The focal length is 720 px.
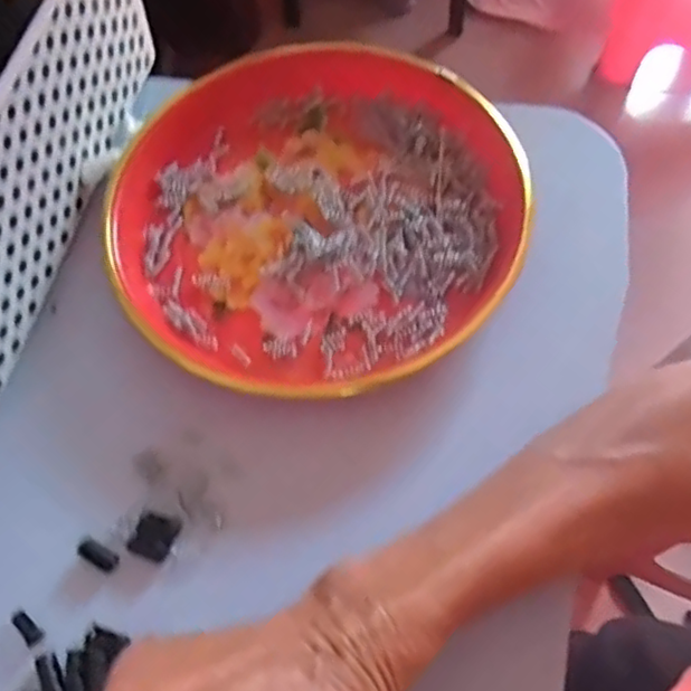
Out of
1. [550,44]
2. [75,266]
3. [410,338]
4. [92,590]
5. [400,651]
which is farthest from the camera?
[550,44]

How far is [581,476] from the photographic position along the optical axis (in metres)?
0.28

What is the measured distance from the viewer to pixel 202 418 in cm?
35.3

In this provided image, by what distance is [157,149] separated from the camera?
1.351 ft

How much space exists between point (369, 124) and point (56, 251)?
7.57 inches

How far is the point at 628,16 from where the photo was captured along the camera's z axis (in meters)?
1.39

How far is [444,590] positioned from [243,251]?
0.22 meters

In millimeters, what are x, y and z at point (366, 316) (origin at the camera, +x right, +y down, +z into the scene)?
(11, -15, 366)

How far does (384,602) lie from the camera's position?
244 millimetres

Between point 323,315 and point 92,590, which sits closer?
point 92,590

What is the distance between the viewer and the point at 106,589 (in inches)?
12.36

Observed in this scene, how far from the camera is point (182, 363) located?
34.0cm

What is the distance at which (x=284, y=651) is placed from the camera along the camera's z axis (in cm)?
22.8

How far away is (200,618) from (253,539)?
40 mm

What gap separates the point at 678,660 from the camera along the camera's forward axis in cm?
45.0

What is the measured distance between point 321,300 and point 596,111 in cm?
145.8

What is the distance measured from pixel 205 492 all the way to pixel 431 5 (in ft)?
5.13

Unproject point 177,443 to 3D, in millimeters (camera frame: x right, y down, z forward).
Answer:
(-82, 47, 348)

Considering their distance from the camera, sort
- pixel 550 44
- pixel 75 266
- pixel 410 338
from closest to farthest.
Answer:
pixel 410 338 < pixel 75 266 < pixel 550 44

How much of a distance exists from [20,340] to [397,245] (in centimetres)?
20.1

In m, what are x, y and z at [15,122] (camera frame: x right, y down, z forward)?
(-0.151, -0.102, 0.328)

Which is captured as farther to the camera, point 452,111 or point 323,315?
point 452,111
